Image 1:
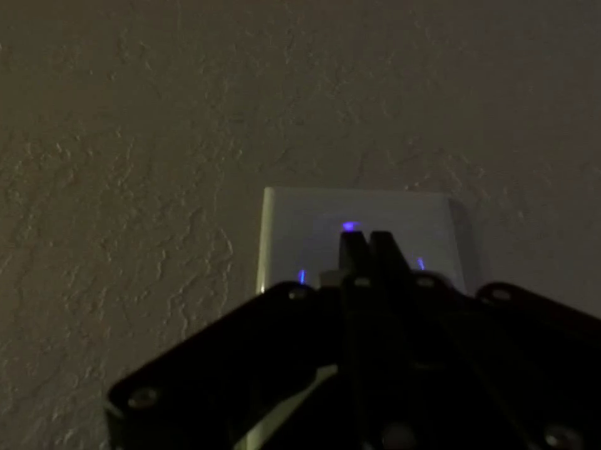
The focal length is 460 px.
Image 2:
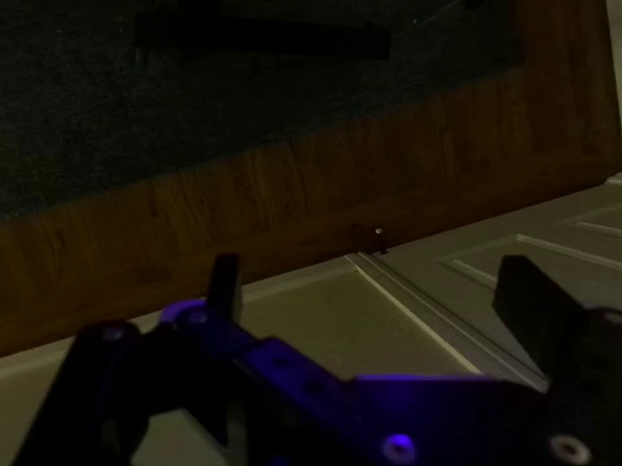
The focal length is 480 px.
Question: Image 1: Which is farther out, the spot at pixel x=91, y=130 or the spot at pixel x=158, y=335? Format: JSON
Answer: {"answer": "spot at pixel x=91, y=130"}

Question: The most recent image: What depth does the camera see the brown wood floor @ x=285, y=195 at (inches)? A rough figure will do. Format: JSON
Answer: {"answer_in": 54}

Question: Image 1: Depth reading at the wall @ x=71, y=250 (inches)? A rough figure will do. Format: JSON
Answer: {"answer_in": 7}

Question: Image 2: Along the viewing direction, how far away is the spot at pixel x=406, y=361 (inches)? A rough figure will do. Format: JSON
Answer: {"answer_in": 32}

